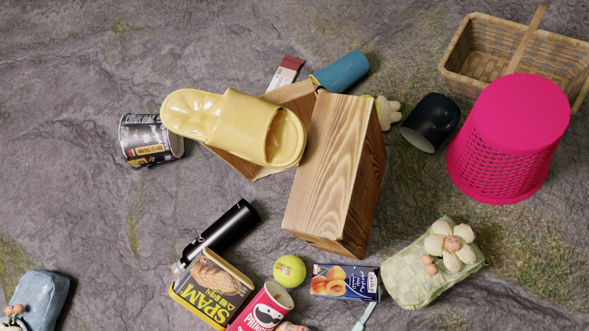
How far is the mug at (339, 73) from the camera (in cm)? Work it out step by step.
Edge pixels: (315, 84), (365, 56)
Actual span parallel to the image plane ≈ 12.8 cm
Apparent span = √((365 − 315)² + (84 − 56)²) = 57 px
Focal length ≈ 420 px
Distance = focal length × actual span / apparent span = 420 × 12.8 / 57 = 94.3 cm
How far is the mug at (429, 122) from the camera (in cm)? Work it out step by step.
Edge pixels: (449, 98), (412, 144)
Actual span parallel to the image plane ≈ 11.6 cm
Apparent span = √((449 − 412)² + (144 − 98)²) = 59 px
Distance = focal length × actual span / apparent span = 420 × 11.6 / 59 = 82.6 cm
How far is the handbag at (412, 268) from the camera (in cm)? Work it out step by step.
Edge pixels: (388, 293), (475, 235)
Actual span parallel to the image plane ≈ 18.4 cm
Apparent span = √((475 − 388)² + (293 − 235)²) = 105 px
Distance = focal length × actual span / apparent span = 420 × 18.4 / 105 = 73.6 cm
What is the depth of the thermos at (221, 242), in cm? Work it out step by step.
Edge pixels: (174, 275), (253, 207)
Actual span parallel to the image plane ≈ 22.2 cm
Apparent span = √((253 − 174)² + (275 − 207)²) = 104 px
Distance = focal length × actual span / apparent span = 420 × 22.2 / 104 = 89.7 cm
